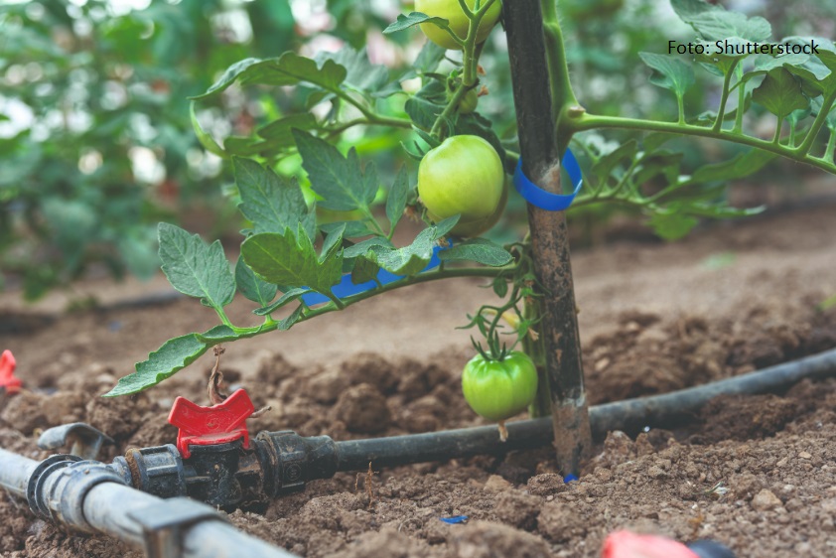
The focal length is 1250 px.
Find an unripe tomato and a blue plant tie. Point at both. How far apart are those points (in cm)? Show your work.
Unripe tomato: at (462, 182), depth: about 65.4 cm
Blue plant tie: at (367, 286), depth: about 70.5 cm
Gap across the image: about 7.5 cm
Depth gap = 70.5 - 65.4 = 5.1 cm
Distance = sqrt(gap across the image^2 + depth gap^2) = sqrt(7.5^2 + 5.1^2) = 9.1 cm
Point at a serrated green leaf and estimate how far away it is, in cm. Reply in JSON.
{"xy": [279, 73], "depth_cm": 72.5}
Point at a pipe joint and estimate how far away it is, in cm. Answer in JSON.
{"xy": [67, 488], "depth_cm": 63.3}
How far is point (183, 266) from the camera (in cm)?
67.4
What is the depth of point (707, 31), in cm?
70.0
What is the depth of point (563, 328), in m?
0.727
